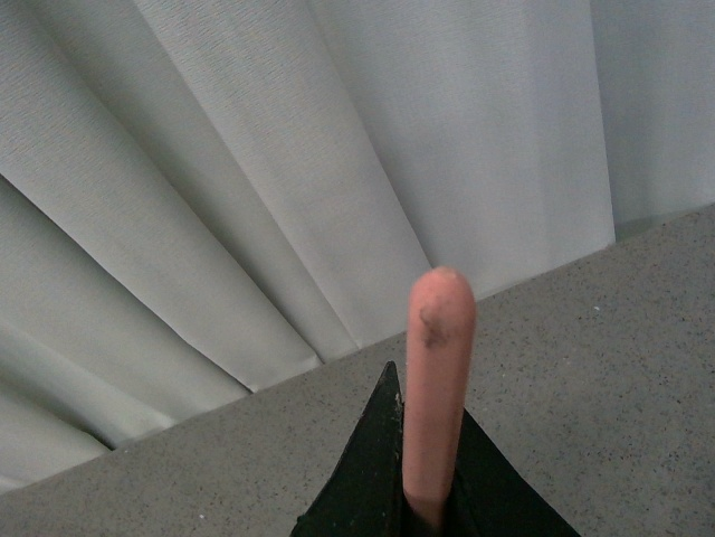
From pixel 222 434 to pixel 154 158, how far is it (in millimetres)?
273

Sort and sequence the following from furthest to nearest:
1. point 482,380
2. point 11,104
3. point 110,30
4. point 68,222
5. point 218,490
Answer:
point 218,490 → point 482,380 → point 68,222 → point 110,30 → point 11,104

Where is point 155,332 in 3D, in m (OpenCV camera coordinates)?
(-0.173, 0.050, 0.380)

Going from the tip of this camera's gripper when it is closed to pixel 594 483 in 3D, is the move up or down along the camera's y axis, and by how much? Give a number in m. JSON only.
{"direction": "down", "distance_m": 0.116}

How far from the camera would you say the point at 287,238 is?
0.33 m

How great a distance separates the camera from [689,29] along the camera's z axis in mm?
313

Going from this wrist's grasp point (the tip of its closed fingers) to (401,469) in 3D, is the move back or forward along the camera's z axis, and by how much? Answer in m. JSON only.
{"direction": "back", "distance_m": 0.031}

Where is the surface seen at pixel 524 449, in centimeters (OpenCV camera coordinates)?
(12.1, 12.8, 32.2)

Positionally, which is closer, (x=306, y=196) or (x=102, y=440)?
(x=306, y=196)

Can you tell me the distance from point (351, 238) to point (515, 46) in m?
0.17

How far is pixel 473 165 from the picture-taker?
1.125 feet

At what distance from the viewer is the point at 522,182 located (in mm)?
348

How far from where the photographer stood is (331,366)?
1.452 ft

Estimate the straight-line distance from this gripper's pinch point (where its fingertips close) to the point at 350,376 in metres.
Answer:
0.33

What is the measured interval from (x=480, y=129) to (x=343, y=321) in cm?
20.1

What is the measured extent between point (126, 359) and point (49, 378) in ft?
0.34

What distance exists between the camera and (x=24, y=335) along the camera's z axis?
366mm

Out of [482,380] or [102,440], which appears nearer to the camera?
[482,380]

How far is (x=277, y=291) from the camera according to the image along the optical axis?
1.324ft

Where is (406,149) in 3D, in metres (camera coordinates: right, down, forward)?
(0.037, -0.095, 0.340)

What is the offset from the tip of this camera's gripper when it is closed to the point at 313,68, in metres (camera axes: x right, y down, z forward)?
(-0.035, -0.145, 0.164)

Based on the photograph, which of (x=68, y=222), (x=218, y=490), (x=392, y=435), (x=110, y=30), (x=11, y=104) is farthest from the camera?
(x=218, y=490)

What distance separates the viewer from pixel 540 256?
0.40 m

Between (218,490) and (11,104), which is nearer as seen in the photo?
(11,104)

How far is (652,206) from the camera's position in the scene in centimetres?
42.9

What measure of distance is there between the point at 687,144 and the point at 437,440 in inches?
16.88

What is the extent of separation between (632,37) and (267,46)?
10.80 inches
